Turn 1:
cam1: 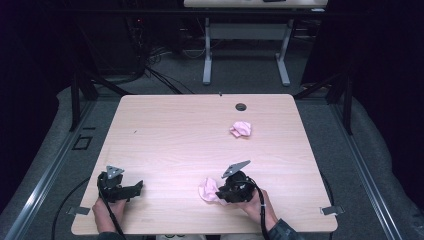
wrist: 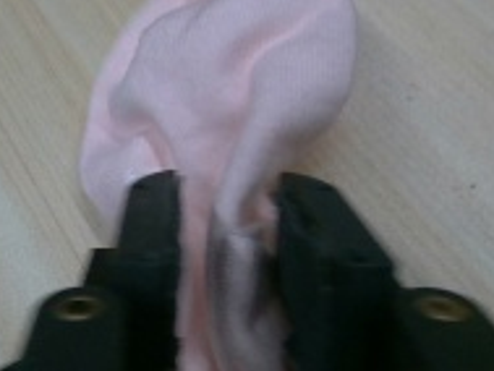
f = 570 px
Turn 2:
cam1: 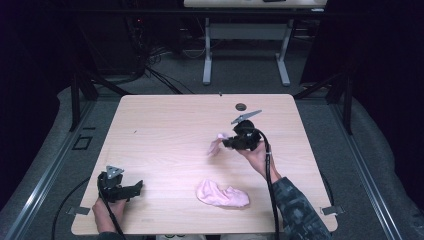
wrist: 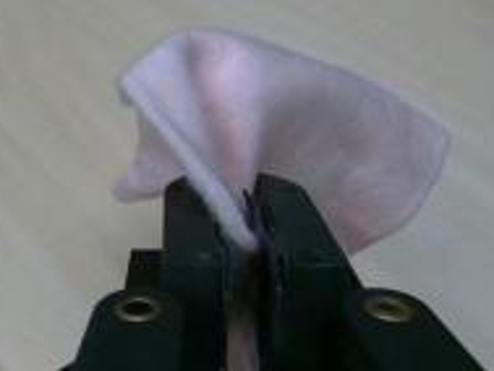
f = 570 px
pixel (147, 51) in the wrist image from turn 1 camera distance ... 128 mm
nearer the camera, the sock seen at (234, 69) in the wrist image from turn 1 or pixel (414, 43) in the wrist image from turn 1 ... the sock seen at (234, 69) in the wrist image from turn 1
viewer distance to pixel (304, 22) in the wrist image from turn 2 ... 258 mm
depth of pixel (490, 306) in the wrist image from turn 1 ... 128 mm
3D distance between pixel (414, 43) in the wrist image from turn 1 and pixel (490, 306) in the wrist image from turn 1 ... 66 mm
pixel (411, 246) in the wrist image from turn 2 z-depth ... 212 mm
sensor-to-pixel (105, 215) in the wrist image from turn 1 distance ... 126 mm
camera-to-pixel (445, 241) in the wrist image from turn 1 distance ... 133 mm
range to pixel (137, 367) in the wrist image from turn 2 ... 62 mm
